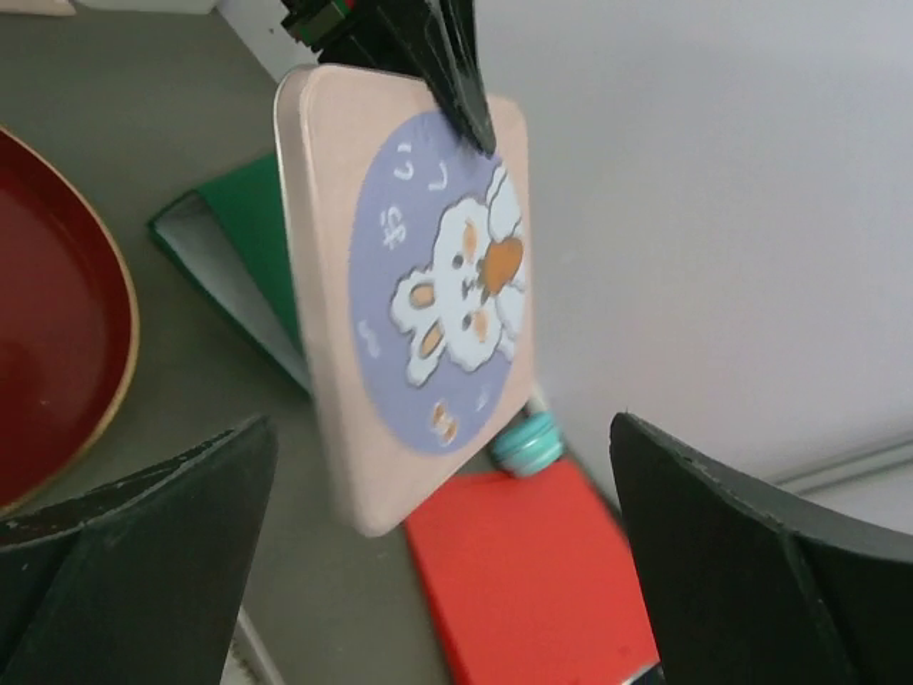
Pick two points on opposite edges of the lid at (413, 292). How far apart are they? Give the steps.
Real size ≈ 17.8 cm
Endpoints: (396, 76), (429, 494)
Apparent size = √((429 - 396)² + (494 - 76)²) = 419 px
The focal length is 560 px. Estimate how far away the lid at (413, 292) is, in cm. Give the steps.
Distance = focal length · real size / apparent size = 560 · 17.8 / 419 = 23.8 cm
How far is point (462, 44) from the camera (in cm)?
25.2
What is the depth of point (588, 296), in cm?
71.3
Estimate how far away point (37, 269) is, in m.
0.375
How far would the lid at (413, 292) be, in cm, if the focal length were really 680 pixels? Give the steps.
Distance = focal length · real size / apparent size = 680 · 17.8 / 419 = 28.9 cm
